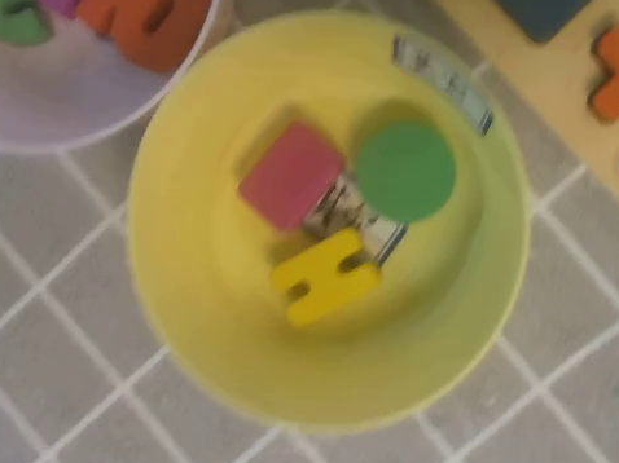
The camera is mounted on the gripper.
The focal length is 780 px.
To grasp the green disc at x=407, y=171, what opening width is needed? 3.2 cm
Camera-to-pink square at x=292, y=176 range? 26.5 cm
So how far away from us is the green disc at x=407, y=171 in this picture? 26.1 cm
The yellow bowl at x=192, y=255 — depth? 26.3 cm
